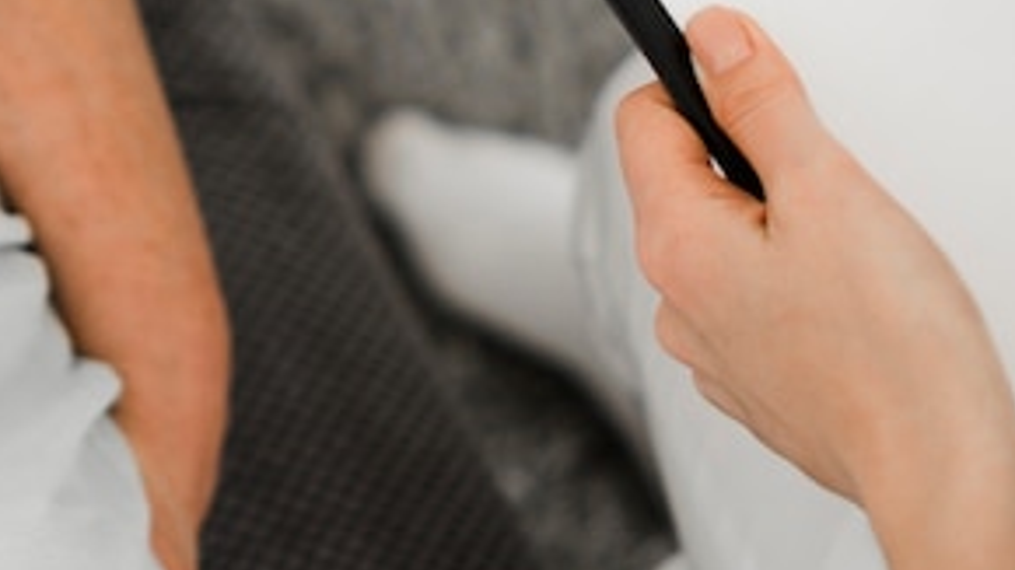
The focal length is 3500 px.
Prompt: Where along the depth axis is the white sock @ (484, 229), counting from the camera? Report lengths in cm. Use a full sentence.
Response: The camera sees the white sock @ (484, 229) at a depth of 143.5 cm.

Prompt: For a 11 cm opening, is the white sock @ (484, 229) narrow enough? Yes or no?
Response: yes

